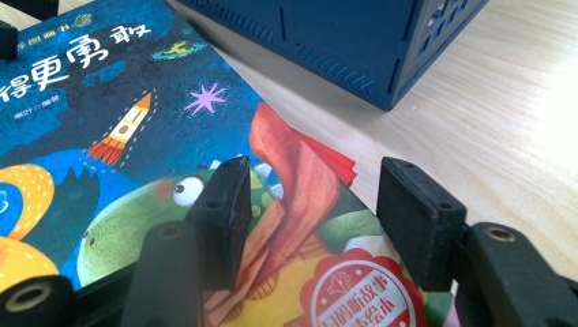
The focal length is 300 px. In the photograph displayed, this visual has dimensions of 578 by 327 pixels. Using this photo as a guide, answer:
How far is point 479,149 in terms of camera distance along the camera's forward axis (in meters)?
0.168

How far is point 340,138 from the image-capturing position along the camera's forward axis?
180mm

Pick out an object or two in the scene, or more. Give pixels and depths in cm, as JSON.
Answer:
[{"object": "cover", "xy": [300, 225], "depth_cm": 9.1}]

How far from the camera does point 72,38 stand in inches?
7.44

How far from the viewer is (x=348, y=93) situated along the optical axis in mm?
198

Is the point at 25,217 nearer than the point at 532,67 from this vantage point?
Yes

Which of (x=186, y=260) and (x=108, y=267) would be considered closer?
(x=186, y=260)

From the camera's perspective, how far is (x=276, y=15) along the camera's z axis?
192 mm

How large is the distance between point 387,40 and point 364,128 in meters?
0.053

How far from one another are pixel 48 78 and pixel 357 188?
7.38 inches

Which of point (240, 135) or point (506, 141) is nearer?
point (240, 135)

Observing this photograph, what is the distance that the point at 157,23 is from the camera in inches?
7.54

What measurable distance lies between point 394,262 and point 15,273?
11.4 centimetres

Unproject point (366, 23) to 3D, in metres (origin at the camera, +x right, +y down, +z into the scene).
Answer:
(0.040, -0.071, 0.151)

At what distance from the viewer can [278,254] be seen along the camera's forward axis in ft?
0.285

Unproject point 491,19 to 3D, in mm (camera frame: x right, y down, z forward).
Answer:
(155, -110, 225)

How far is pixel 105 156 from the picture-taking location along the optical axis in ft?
0.391

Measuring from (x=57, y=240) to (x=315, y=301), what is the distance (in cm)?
8.3
